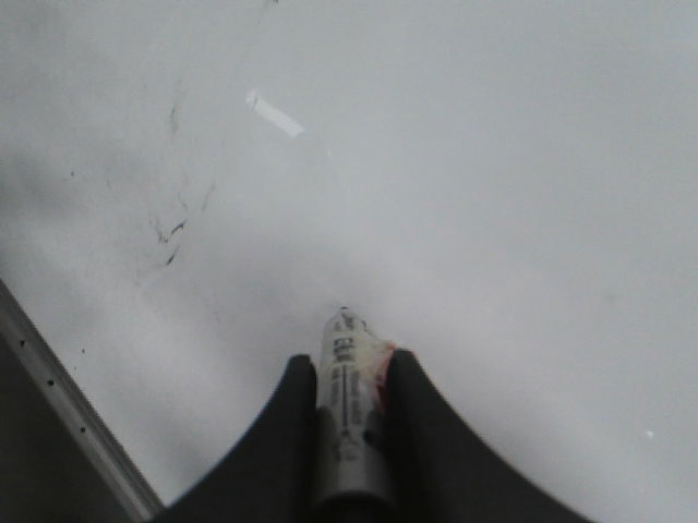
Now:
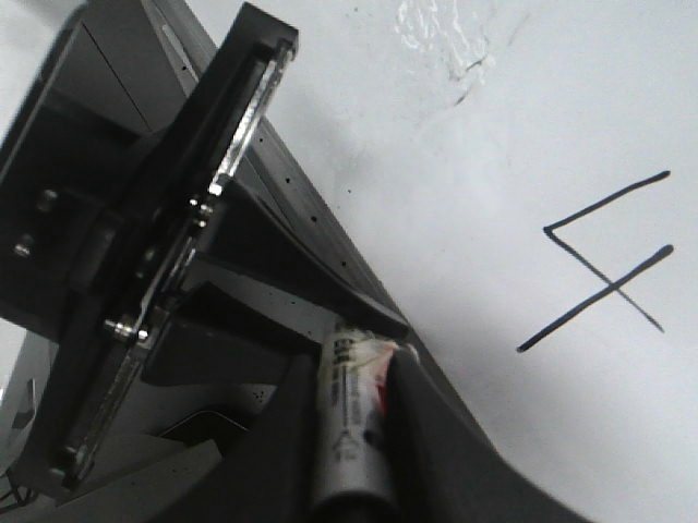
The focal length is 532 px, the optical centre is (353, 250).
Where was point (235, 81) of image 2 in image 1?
moved
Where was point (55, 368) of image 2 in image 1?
moved
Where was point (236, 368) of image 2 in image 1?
moved
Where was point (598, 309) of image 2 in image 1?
hidden
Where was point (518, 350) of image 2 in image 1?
hidden
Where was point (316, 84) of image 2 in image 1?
[43, 244]
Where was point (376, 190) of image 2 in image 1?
[108, 349]
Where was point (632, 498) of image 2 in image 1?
out of view
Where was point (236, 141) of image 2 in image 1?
moved
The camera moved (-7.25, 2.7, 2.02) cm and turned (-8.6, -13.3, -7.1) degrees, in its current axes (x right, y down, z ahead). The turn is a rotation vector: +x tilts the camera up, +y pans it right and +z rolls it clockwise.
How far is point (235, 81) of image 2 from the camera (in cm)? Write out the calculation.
Match in image 1: it moved, so can't triangulate
Depth by eye ~ 15.8 cm
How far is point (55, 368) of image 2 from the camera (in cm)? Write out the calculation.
Match in image 1: it moved, so can't triangulate
Depth by eye ~ 15.2 cm
